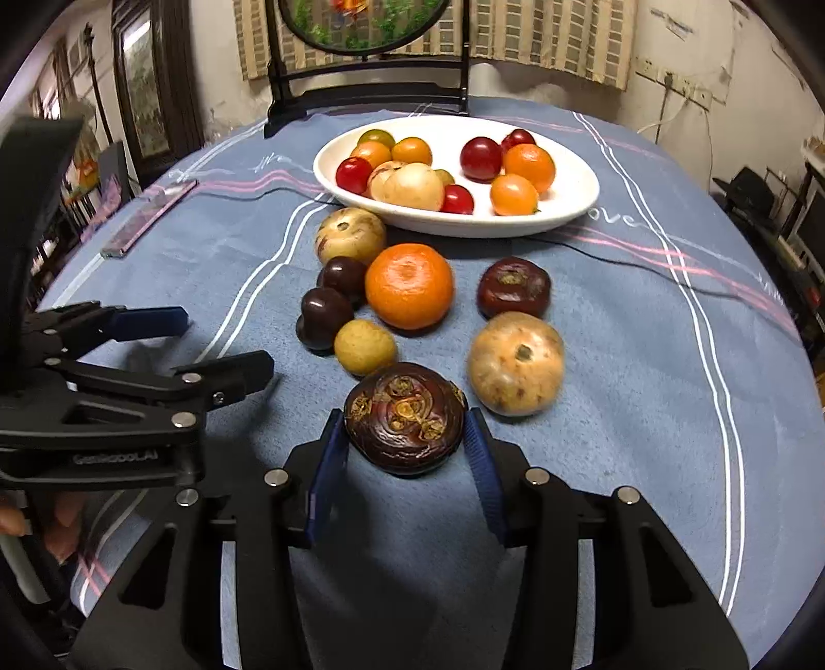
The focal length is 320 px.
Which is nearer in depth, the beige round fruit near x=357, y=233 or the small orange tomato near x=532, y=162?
the beige round fruit

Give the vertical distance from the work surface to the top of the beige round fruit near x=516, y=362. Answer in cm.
about 2.6 centimetres

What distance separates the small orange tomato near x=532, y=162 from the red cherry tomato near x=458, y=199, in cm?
about 8.4 centimetres

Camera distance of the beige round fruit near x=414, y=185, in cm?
about 17.6 centimetres

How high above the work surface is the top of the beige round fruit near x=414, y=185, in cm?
about 4.7 centimetres

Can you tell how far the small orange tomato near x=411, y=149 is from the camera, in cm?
about 23.5 centimetres

